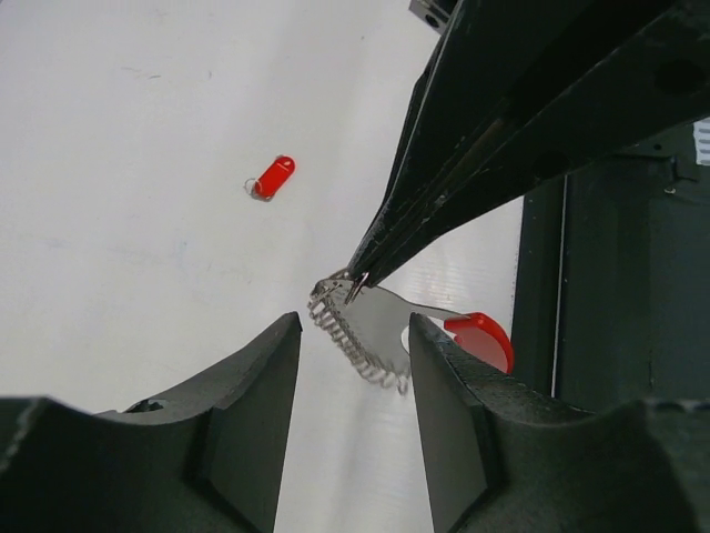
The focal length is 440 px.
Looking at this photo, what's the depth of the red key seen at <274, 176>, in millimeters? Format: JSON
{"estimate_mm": 415}
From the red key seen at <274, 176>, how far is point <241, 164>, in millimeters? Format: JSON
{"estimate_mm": 44}
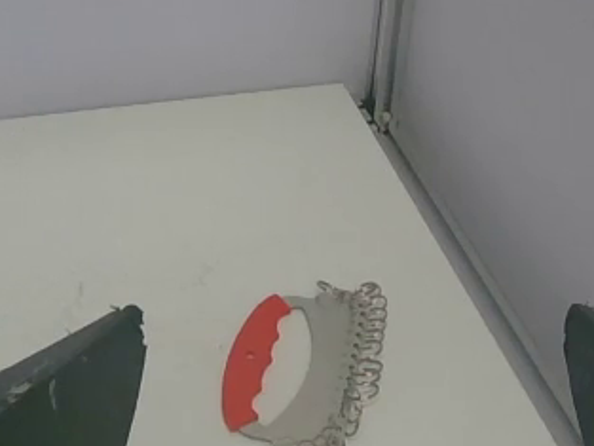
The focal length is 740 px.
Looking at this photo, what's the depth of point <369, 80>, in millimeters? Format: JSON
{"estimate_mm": 804}
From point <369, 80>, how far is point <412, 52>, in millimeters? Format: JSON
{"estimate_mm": 79}
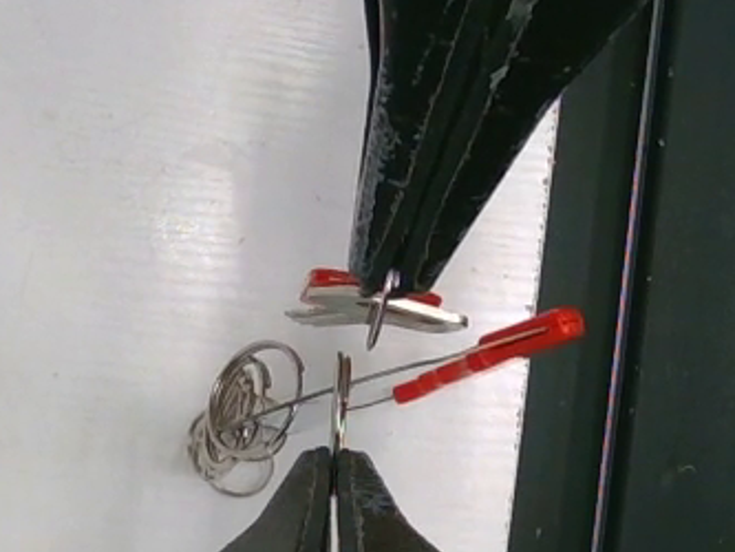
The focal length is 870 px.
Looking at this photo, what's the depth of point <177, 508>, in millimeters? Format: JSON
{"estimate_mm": 283}
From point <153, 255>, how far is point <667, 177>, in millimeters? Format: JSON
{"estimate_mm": 182}
